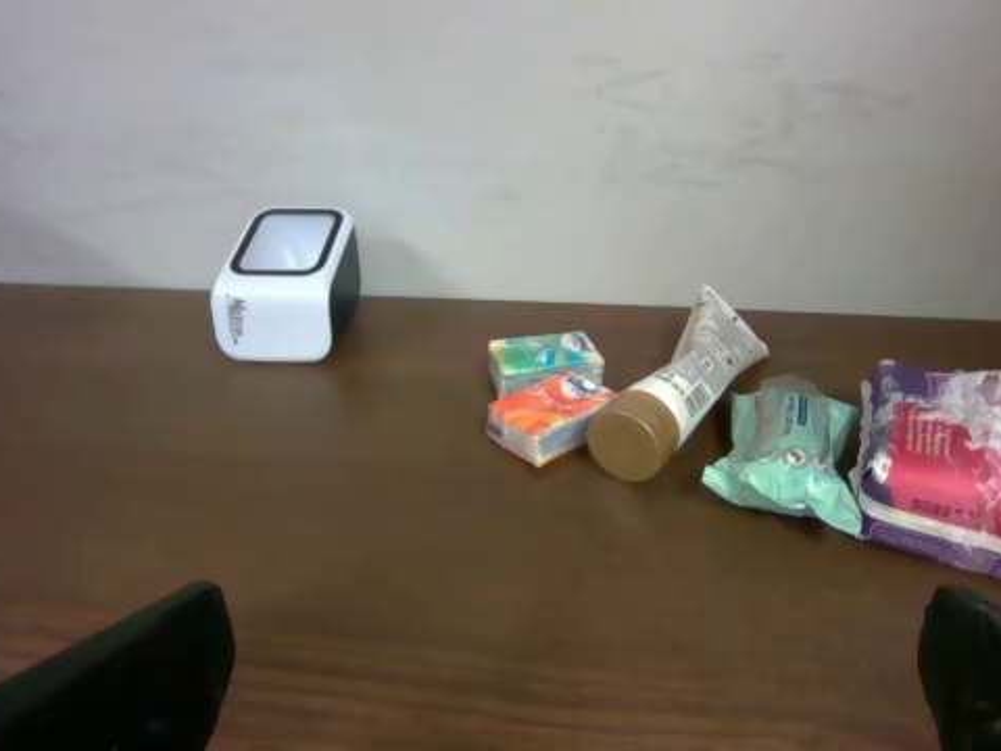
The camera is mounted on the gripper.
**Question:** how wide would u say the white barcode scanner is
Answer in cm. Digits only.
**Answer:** 11.3

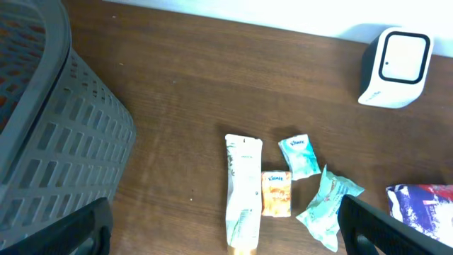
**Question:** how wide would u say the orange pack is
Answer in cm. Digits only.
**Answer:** 4.8

